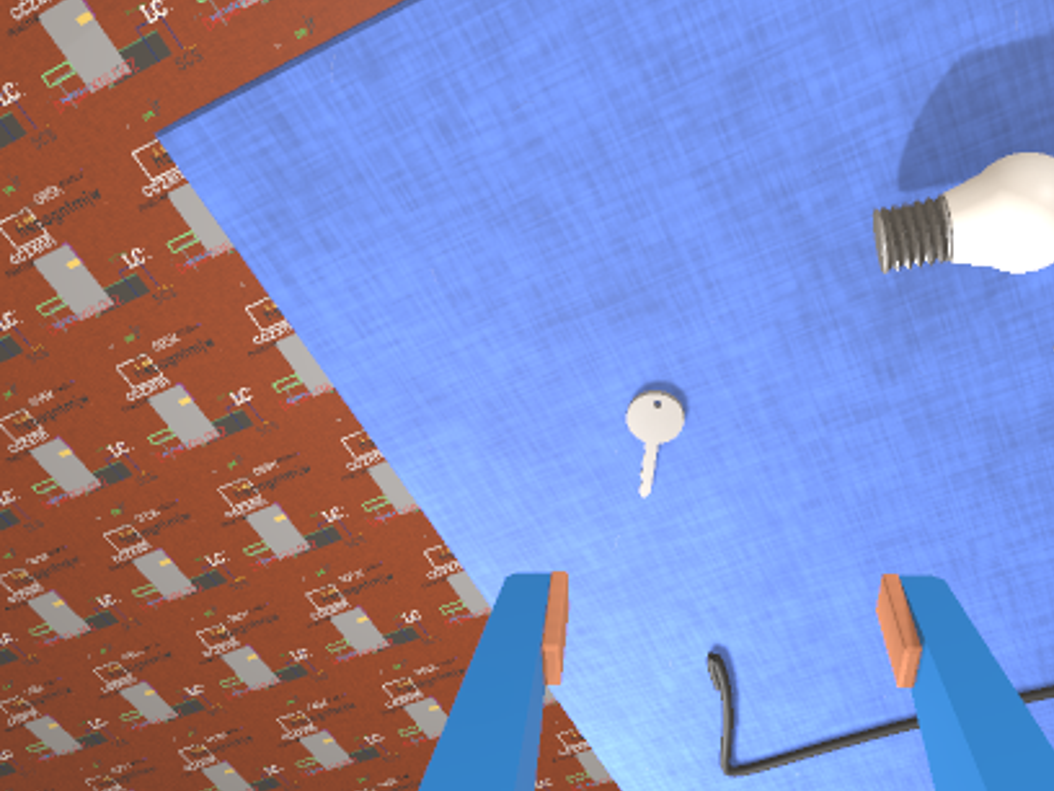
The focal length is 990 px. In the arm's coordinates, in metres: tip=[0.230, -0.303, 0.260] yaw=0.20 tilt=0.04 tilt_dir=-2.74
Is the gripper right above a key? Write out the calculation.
Key: pixel (654, 427)
Going straight down, the gripper lands at: (711, 81)
Offset right in the image ≈ -0.019 m
Offset up in the image ≈ -0.151 m
Image right, in the arm's axes = (cos(yaw), sin(yaw)) = (cos(0.20), sin(0.20)) = (0.980, 0.199)
Image up, in the arm's axes = (-sin(yaw), cos(yaw)) = (-0.199, 0.980)
Move = offset right * image right + offset up * image up = -0.019 * (0.980, 0.199) + (-0.151) * (-0.199, 0.980) = (0.011, -0.152) m
Target = tip + move = (0.230, -0.303) + (0.011, -0.152) = (0.241, -0.455) m
Distance to move = sqrt(0.011^2 + (-0.152)^2) = 0.152 m
Lined up (within 0.02 m)? 0.152 >= 0.02, so no
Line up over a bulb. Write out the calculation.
Bulb: pixel (988, 218)
Going straight down, the gripper lands at: (711, 81)
Offset right in the image ≈ 0.101 m
Offset up in the image ≈ -0.038 m
Image right, in the arm's axes = (cos(yaw), sin(yaw)) = (cos(0.20), sin(0.20)) = (0.980, 0.199)
Image up, in the arm's axes = (-sin(yaw), cos(yaw)) = (-0.199, 0.980)
Move = offset right * image right + offset up * image up = 0.101 * (0.980, 0.199) + (-0.038) * (-0.199, 0.980) = (0.107, -0.017) m
Target = tip + move = (0.230, -0.303) + (0.107, -0.017) = (0.337, -0.320) m
Distance to move = sqrt(0.107^2 + (-0.017)^2) = 0.108 m
Lined up before the move (within 0.02 m)? 0.108 >= 0.02, so no
